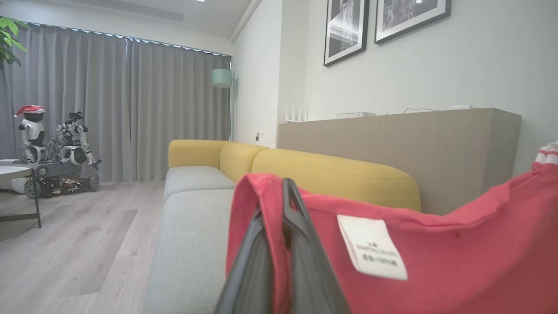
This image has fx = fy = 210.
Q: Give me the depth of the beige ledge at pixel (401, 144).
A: roughly 88 cm
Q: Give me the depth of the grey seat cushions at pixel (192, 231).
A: roughly 87 cm
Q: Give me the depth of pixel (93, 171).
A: roughly 273 cm
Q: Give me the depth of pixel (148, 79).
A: roughly 316 cm
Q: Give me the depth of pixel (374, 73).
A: roughly 132 cm
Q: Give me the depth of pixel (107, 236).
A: roughly 150 cm
